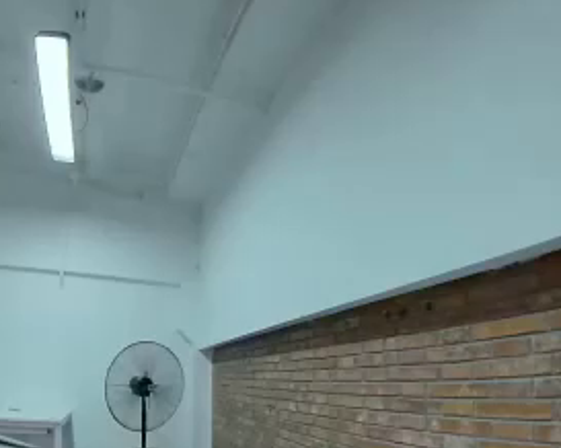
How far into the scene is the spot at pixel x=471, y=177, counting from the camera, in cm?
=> 83.6 centimeters
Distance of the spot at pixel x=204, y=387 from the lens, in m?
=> 2.668 meters
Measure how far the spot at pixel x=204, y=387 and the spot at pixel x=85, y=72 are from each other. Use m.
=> 2.804 meters
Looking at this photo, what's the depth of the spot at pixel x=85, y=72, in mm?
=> 1850 millimeters
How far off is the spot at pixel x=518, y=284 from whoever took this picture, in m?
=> 0.754 meters
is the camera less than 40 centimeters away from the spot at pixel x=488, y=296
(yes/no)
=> no
